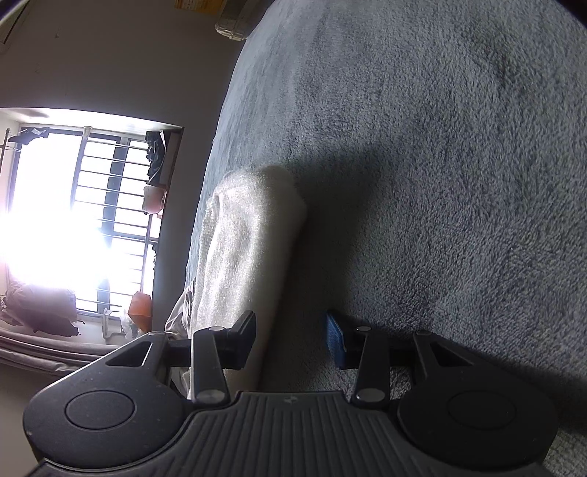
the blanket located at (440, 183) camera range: 9.4 centimeters
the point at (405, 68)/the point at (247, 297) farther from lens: the point at (247, 297)
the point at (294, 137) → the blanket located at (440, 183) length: 14.7 centimeters
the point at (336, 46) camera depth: 16.4 centimeters
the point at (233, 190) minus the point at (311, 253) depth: 5.8 centimeters
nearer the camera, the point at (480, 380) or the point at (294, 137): the point at (480, 380)
